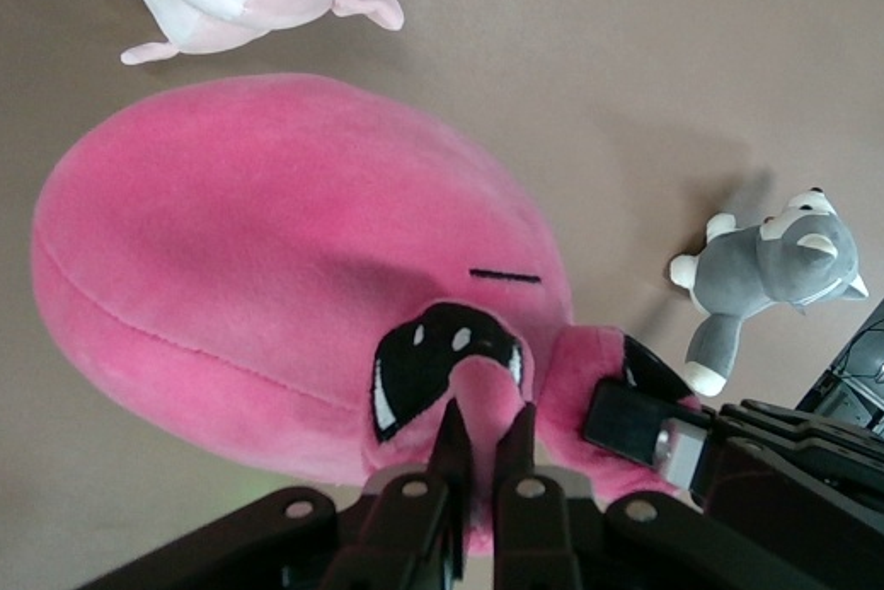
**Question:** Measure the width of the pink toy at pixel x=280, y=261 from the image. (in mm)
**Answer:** 167 millimeters.

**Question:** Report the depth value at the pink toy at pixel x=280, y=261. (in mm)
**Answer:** 221 millimeters.

